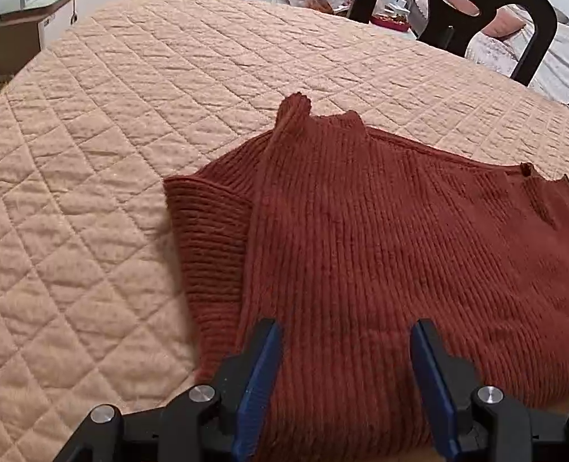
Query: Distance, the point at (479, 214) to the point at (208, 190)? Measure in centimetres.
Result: roughly 16.5 cm
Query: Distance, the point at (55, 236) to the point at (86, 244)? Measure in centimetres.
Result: roughly 2.0 cm
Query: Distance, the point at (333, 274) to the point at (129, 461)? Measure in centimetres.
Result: roughly 10.4 cm
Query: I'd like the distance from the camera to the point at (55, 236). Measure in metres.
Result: roughly 0.149 m
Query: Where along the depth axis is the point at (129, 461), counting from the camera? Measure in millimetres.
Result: roughly 64 mm
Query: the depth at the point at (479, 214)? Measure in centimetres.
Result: roughly 19.9 cm
